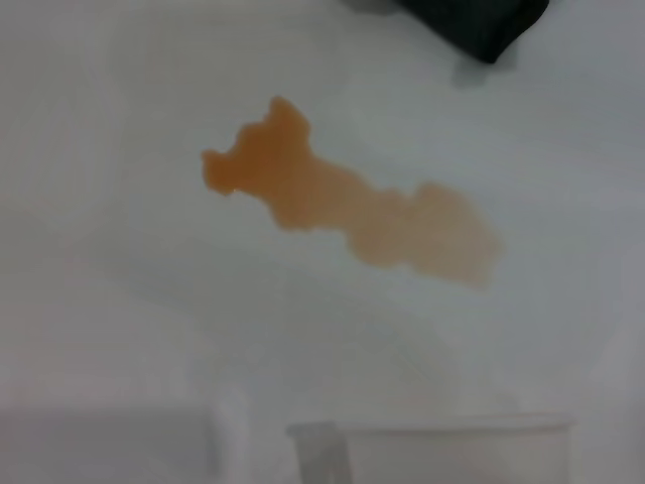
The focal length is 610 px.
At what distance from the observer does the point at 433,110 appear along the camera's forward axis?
29.5cm

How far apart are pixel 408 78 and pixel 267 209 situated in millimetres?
103

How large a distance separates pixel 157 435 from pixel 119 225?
0.08m

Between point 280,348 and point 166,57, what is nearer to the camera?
point 280,348

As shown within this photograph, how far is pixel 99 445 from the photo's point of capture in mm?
208

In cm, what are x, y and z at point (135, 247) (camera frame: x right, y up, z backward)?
(-7.0, -0.1, -23.8)

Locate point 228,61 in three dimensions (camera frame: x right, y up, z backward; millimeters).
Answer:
(-40, 84, -282)

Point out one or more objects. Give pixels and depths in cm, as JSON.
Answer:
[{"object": "rag", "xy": [484, 24], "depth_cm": 30.9}]

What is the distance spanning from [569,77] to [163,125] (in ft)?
0.69

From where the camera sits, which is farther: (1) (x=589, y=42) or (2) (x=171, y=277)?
(1) (x=589, y=42)

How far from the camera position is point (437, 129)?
0.955 feet

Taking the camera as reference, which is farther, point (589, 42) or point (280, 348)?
point (589, 42)

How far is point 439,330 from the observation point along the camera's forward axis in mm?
250

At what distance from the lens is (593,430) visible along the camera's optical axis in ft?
0.81

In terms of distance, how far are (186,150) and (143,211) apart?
0.109 feet

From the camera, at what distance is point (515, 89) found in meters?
0.31

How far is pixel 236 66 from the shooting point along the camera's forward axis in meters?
0.28

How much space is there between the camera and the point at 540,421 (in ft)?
0.80
